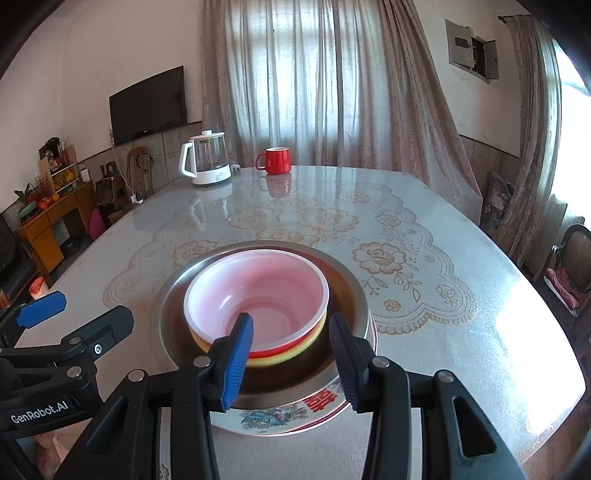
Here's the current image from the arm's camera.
Work out how far the spot at pixel column 245, row 253 is from the spot at pixel column 482, row 310. Report lengths in inches.
12.7 inches.

Please tell me the depth of the spot at pixel column 482, row 310 as seen from the camera. Report lengths in inches.
8.9 inches.

I'm trying to tell which is farther from the camera, the spot at pixel column 125, row 218 or the spot at pixel column 245, row 253.
The spot at pixel column 125, row 218.

